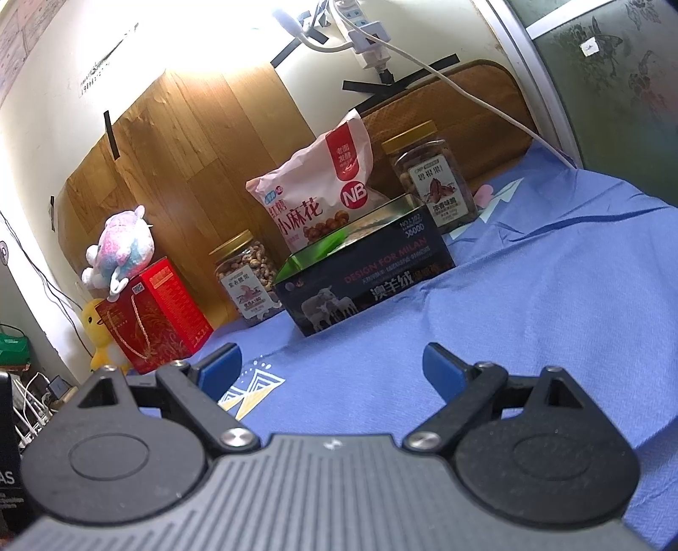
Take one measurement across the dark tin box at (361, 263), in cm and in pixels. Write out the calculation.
Real size ≈ 20.1 cm
Edge pixels: (281, 303), (436, 227)
Apparent size = √((436 - 281)² + (303 - 227)²) = 173 px
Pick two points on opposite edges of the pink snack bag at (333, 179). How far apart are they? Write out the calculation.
Real size ≈ 20.2 cm
Edge pixels: (273, 221), (372, 153)
Apparent size = √((372 - 273)² + (221 - 153)²) = 120 px
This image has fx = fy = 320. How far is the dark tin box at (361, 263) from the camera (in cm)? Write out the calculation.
Distance = focal length · real size / apparent size = 320 · 20.1 / 173 = 37.2 cm
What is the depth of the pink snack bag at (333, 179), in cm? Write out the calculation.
Distance = focal length · real size / apparent size = 320 · 20.2 / 120 = 53.9 cm
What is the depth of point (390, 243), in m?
0.340
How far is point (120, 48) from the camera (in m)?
0.473
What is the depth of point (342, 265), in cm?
35.3
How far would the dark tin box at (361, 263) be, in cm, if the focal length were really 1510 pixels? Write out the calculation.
Distance = focal length · real size / apparent size = 1510 · 20.1 / 173 = 175.4 cm
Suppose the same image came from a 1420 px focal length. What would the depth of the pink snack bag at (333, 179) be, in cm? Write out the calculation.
Distance = focal length · real size / apparent size = 1420 · 20.2 / 120 = 239.0 cm
